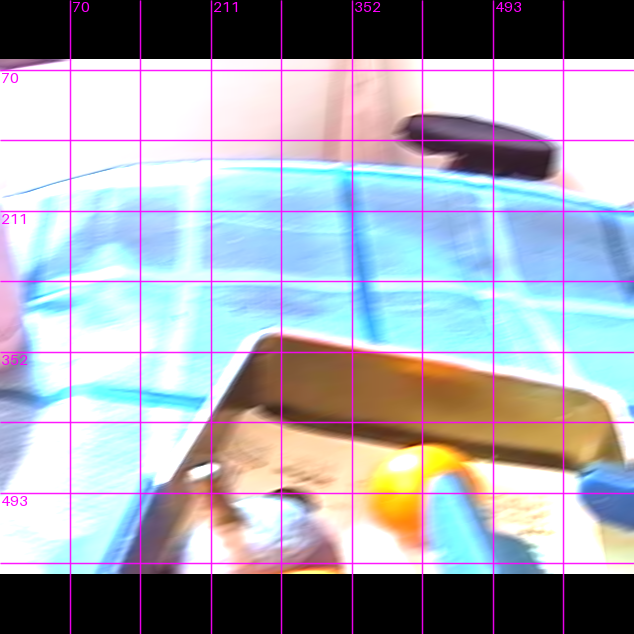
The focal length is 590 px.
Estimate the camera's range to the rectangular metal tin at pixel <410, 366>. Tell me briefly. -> About 22.6 cm from the camera.
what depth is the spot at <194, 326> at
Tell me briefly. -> It's roughly 30.8 cm from the lens.
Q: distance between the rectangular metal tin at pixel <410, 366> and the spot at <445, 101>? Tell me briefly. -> Somewhere around 244.1 cm.
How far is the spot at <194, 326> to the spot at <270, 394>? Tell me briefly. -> Estimated: 8.2 cm.
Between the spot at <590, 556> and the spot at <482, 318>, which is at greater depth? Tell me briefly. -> Looks like the spot at <482, 318>.
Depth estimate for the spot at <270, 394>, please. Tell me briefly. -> It's about 24.6 cm away.
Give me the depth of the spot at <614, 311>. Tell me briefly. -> It's 36.7 cm away.
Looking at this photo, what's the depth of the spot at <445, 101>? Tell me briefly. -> It's 240.2 cm away.
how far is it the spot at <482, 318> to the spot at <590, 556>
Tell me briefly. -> It's about 17.0 cm.
